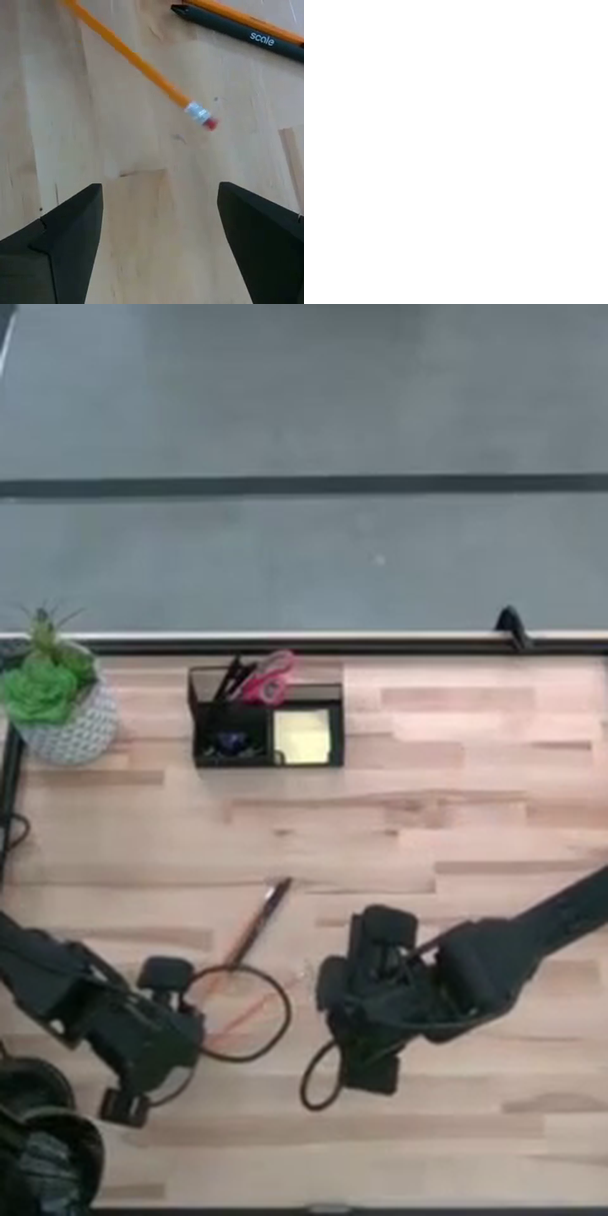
Prompt: Tell me how much farther the gripper must advance to line up with the black pen at pixel (260, 38).
Response: 4.9 inches

Prompt: If I want the fingers aimed exactly at the black pen at pixel (260, 38), how do I shift them without going forward?
Response: 3.1 inches right; 2.5 inches up

